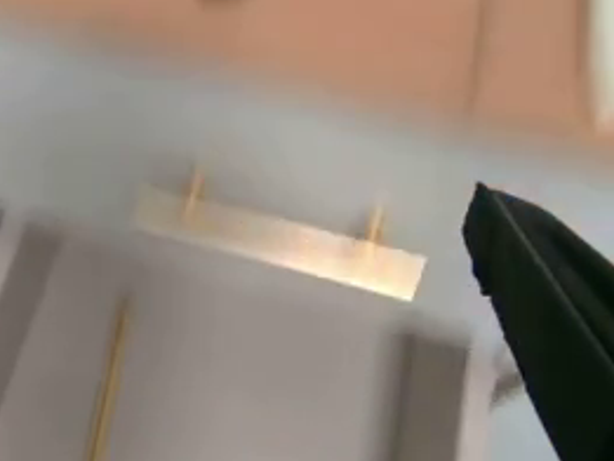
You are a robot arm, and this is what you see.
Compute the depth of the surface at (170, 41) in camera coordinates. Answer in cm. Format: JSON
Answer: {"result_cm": 28.7}
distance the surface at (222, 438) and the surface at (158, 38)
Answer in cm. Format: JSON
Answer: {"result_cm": 39.0}
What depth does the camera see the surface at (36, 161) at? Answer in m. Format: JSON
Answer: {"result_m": 0.349}
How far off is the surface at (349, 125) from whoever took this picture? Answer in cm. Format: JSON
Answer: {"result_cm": 28.8}
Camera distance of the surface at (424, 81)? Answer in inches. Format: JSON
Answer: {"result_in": 12.0}
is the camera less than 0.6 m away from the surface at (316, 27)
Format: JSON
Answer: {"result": true}
